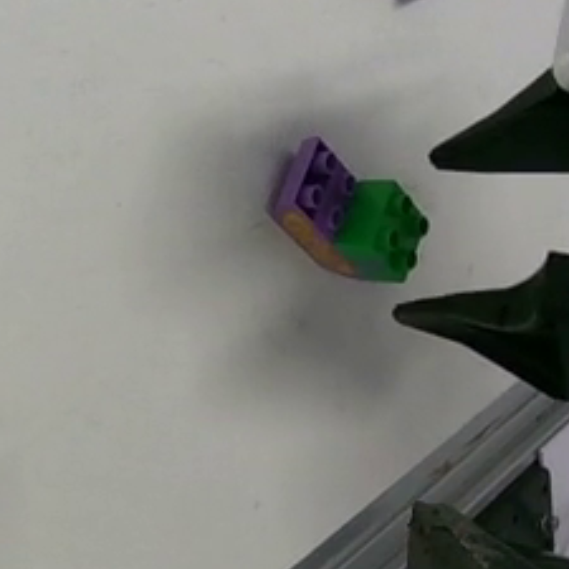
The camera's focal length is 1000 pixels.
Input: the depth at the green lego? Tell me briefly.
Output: About 16.0 inches.
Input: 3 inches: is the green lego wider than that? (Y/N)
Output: N.
